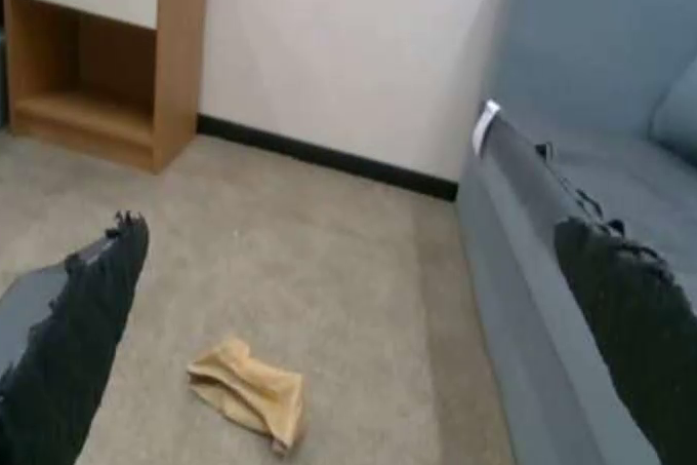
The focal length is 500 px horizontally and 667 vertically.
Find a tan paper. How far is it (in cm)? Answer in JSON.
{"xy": [259, 395], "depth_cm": 70.5}
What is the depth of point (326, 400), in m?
0.78
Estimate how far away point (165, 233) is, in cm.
107.4
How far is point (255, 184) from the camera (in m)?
1.35
